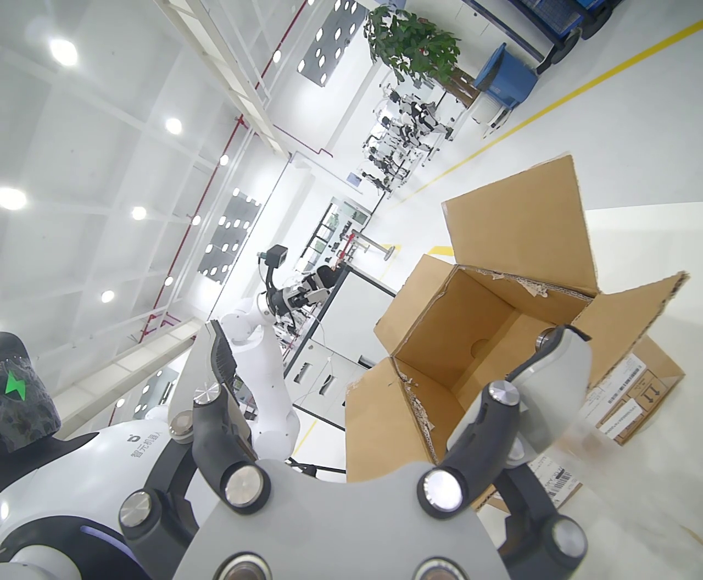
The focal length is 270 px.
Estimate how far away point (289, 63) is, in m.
4.20
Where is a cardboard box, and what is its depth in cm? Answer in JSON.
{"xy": [457, 329], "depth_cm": 53.7}
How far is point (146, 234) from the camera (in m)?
3.48
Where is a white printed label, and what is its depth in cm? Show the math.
Location: (621, 419)
Endpoints: (605, 434), (638, 404)
Apparent size = sqrt((638 - 605)^2 + (434 - 404)^2) = 45 px
Real size ≈ 4.8 cm
Distance from the camera = focal length * real size / apparent size = 270 * 4.8 / 45 = 28.8 cm
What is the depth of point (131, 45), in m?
2.21
